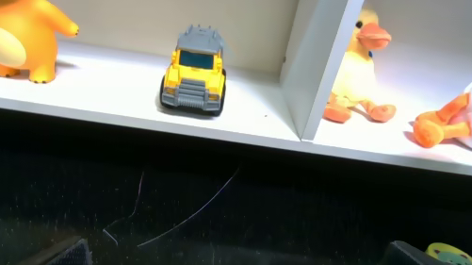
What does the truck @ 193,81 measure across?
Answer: 53 mm
